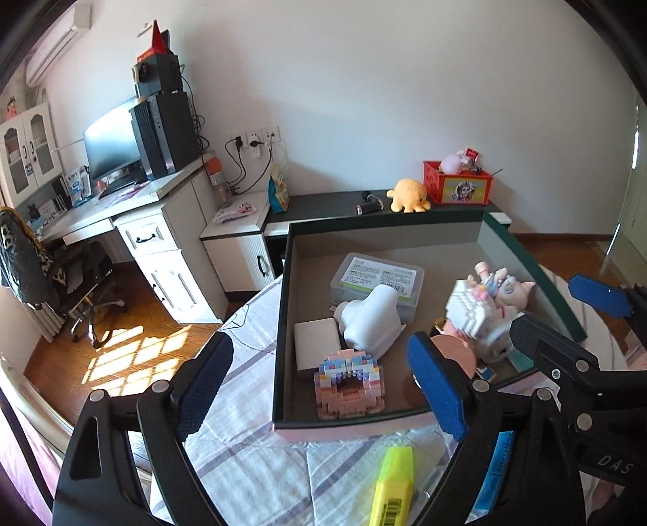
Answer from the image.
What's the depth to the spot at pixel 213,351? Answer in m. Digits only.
0.089
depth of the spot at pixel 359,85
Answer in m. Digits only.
0.938
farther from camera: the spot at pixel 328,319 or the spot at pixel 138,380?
spot at pixel 138,380
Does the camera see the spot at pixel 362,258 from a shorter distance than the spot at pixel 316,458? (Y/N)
N
